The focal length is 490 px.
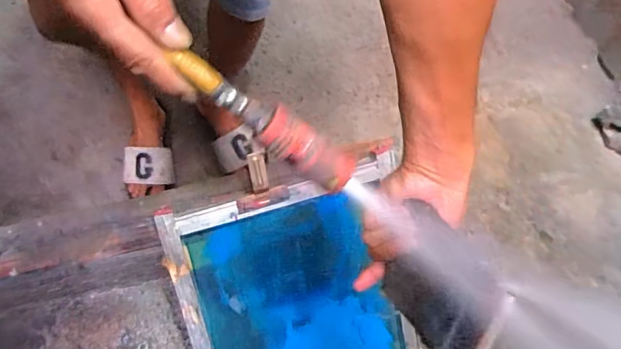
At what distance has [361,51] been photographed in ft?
3.974

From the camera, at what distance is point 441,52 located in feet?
1.292

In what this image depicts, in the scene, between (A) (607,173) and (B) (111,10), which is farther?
(A) (607,173)

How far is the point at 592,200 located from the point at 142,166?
951 mm

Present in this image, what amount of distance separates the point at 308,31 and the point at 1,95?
732 mm

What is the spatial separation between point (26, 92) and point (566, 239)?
1217mm

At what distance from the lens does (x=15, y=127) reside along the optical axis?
0.996 meters

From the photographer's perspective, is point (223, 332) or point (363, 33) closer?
point (223, 332)

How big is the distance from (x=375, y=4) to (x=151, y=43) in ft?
3.619

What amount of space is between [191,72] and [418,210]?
26.5cm

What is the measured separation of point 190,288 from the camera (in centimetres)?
74.3

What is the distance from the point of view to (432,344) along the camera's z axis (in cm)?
47.7

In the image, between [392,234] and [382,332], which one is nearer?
[392,234]

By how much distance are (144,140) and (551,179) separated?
2.809ft

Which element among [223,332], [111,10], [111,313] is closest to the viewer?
[111,10]

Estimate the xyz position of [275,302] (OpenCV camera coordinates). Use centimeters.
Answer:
(-6.4, 21.7, 82.6)

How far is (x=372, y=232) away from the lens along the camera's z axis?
19.12 inches

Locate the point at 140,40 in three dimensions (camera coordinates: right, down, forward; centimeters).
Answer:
(-9.7, -7.6, 26.3)

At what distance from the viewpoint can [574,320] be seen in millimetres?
1060

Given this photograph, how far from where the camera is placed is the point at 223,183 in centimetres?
77.5

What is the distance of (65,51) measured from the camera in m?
1.046

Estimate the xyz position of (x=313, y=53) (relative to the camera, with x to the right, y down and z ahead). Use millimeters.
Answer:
(-2, -275, 1137)

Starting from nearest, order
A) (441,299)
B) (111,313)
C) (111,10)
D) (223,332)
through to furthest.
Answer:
1. (111,10)
2. (441,299)
3. (223,332)
4. (111,313)
